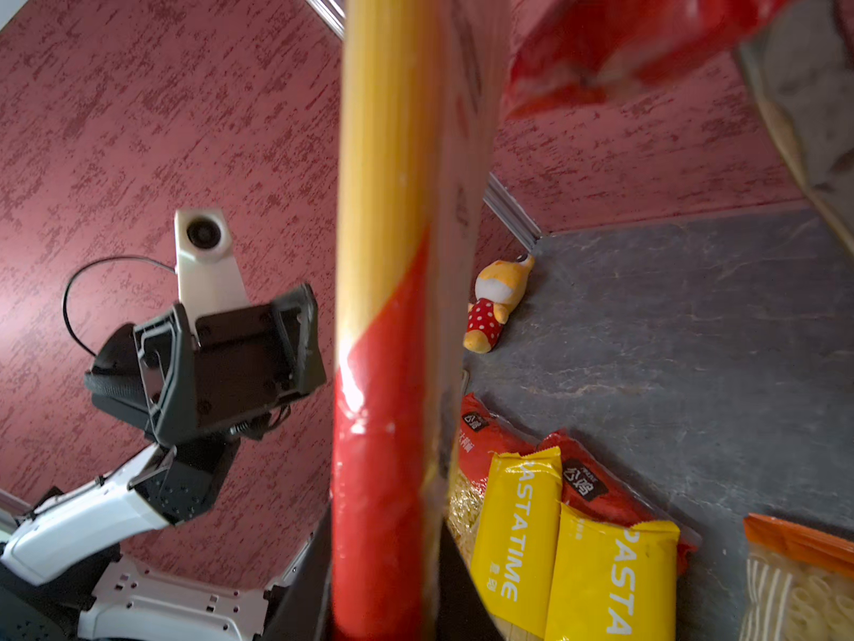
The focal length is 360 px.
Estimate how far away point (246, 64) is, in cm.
66.3
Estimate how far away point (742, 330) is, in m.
0.369
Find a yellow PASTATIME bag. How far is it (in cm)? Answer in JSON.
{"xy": [516, 541], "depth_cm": 35.3}
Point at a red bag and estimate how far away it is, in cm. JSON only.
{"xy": [594, 492], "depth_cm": 34.5}
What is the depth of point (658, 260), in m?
0.506
